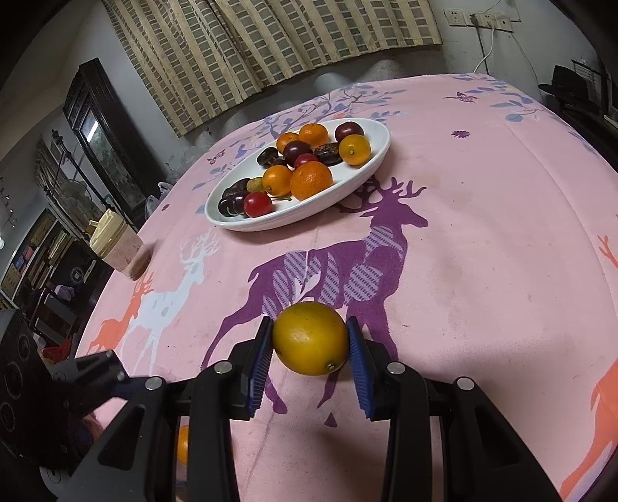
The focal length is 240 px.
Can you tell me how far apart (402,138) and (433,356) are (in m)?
0.279

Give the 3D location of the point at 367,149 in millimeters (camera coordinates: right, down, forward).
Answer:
(64, -126, 238)

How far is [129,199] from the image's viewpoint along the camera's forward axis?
141.0cm

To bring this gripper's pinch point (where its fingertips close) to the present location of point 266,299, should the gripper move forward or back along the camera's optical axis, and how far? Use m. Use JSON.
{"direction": "forward", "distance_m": 0.067}

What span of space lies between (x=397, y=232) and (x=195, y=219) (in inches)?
12.95

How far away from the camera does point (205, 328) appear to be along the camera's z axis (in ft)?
0.668

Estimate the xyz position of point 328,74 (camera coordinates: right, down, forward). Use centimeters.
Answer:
(7.7, -83.8, 80.8)

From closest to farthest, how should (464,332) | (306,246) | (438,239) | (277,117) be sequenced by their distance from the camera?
(464,332) → (438,239) → (306,246) → (277,117)

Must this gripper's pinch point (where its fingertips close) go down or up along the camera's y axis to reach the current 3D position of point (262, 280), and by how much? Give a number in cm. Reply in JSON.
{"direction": "up", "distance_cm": 2.1}

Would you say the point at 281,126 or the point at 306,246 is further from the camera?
the point at 281,126

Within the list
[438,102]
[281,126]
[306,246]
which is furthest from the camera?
[281,126]

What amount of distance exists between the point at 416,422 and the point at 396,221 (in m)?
0.162

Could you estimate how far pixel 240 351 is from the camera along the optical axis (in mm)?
90

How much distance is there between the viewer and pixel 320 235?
8.24 inches

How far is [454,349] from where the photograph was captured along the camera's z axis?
111mm

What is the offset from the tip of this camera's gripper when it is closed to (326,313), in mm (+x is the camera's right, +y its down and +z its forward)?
(7, -13, -18)

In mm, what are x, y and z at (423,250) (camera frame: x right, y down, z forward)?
(81, -9, 158)

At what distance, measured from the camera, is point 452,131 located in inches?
9.52

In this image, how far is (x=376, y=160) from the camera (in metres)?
0.199

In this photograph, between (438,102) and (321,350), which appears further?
(438,102)

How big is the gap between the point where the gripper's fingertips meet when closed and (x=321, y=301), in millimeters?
47

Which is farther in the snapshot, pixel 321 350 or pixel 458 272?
pixel 458 272

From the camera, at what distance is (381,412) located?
0.064 metres

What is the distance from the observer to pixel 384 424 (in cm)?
10.2

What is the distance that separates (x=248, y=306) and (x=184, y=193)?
0.424m

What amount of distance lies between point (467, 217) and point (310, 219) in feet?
0.473

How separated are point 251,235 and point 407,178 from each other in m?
0.176
